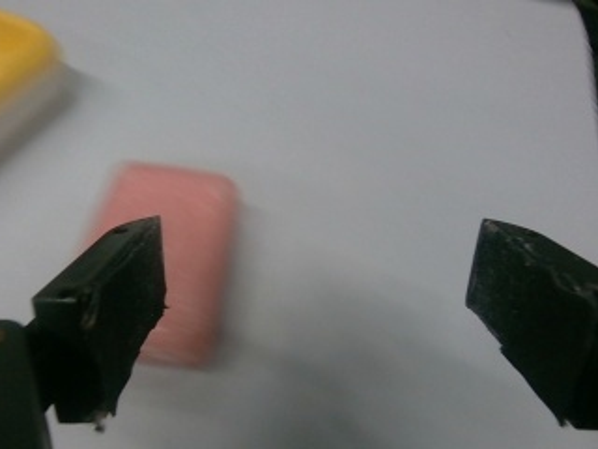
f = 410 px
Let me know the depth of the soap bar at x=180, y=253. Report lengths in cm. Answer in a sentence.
In this image, the depth of the soap bar at x=180, y=253 is roughly 14.6 centimeters.

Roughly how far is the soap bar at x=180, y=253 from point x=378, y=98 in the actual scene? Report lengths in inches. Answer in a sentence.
The segment joining the soap bar at x=180, y=253 and point x=378, y=98 has a length of 6.9 inches.

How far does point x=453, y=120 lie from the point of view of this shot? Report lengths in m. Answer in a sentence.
The camera sees point x=453, y=120 at a depth of 0.259 meters.

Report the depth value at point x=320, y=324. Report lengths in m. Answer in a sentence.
Point x=320, y=324 is at a depth of 0.171 meters.

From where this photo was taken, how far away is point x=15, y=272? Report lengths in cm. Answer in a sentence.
The camera sees point x=15, y=272 at a depth of 16.4 centimeters.

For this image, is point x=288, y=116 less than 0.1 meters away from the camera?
no

